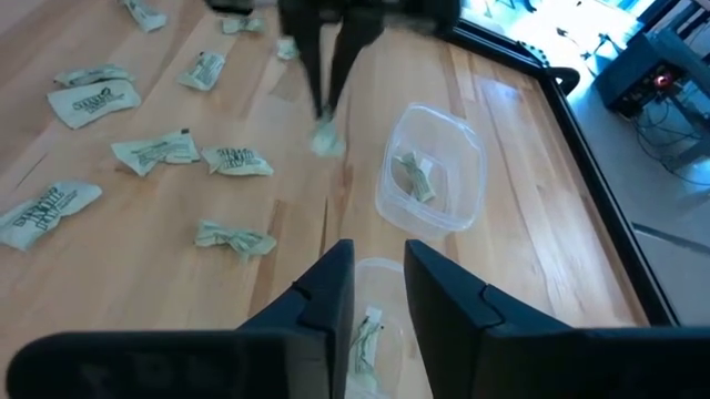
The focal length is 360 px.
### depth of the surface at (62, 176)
9.8 inches

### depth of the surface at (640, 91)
112.2 inches

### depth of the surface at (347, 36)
10.0 inches

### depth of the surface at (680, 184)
101.6 inches

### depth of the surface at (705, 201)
100.3 inches

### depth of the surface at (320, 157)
13.6 inches

